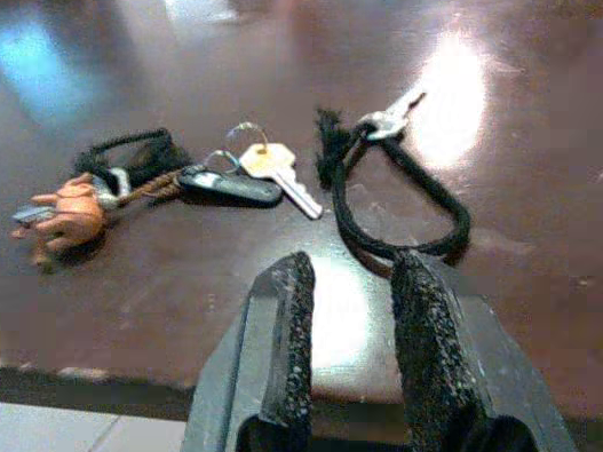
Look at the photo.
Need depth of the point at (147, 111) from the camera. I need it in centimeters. 21.7 cm
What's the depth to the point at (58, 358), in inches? 5.2 in
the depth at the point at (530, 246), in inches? 5.4 in
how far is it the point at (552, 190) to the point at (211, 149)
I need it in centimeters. 12.7 cm
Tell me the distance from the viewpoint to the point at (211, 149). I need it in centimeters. 19.0 cm
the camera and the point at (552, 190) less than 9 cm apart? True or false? false
